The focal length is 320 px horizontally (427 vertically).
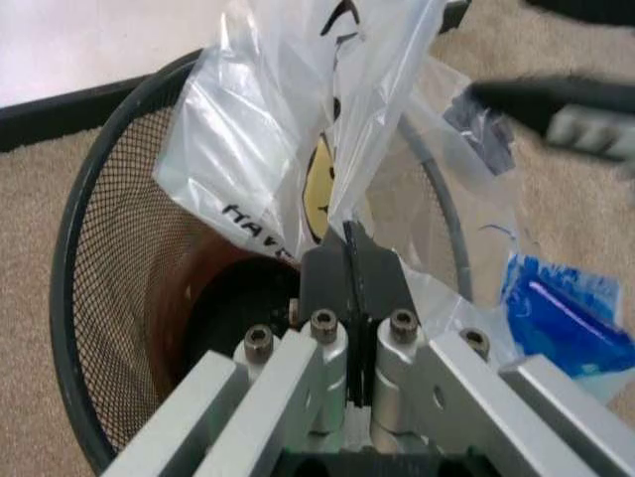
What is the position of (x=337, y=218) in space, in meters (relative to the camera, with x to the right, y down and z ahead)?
(0.009, -0.007, 0.131)

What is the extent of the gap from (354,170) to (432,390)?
0.074 m

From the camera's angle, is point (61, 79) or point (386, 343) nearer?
point (386, 343)

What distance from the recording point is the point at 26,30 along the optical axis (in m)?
0.340

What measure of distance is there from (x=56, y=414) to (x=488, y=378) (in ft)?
1.439

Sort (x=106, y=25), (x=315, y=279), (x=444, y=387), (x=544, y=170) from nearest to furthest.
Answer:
1. (x=444, y=387)
2. (x=315, y=279)
3. (x=106, y=25)
4. (x=544, y=170)

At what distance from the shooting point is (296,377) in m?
0.071

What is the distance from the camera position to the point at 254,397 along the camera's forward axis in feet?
0.219

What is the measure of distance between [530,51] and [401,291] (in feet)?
2.764

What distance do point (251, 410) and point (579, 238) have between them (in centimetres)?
70.4

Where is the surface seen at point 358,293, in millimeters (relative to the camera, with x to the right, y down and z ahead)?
(14, 13, 104)

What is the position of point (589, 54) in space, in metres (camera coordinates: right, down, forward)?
(0.658, -0.333, 0.768)

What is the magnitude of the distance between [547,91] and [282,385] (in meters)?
0.170

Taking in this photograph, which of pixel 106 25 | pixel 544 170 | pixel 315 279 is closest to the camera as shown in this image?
pixel 315 279

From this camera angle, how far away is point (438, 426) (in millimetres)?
78

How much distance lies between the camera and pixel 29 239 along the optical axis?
39.4cm

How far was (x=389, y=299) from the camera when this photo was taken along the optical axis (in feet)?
0.333

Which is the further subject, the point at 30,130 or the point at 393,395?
the point at 30,130

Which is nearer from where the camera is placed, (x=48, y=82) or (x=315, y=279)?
(x=315, y=279)

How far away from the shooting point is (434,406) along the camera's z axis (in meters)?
0.078

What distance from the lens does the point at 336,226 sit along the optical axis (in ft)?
0.428

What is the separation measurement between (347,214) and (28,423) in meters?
0.409

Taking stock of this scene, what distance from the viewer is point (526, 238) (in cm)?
55.0
